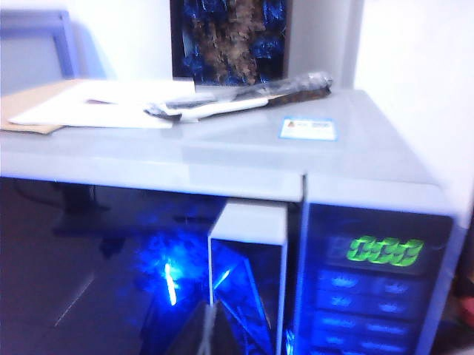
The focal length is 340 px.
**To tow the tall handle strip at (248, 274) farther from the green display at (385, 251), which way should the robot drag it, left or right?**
Left

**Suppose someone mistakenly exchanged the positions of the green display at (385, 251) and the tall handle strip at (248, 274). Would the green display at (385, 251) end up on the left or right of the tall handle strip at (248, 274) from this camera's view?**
Left

